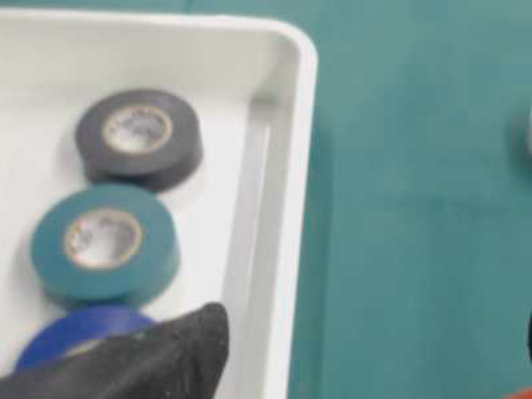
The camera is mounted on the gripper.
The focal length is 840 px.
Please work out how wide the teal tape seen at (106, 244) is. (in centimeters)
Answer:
7.0 cm, roughly.
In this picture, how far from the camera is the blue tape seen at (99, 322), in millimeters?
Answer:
Roughly 391 mm from the viewpoint.
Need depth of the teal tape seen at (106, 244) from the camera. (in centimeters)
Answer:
The camera is 43.6 cm from the teal tape seen at (106, 244).
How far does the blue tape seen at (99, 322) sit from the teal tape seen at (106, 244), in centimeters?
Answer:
Estimated: 6.1 cm.
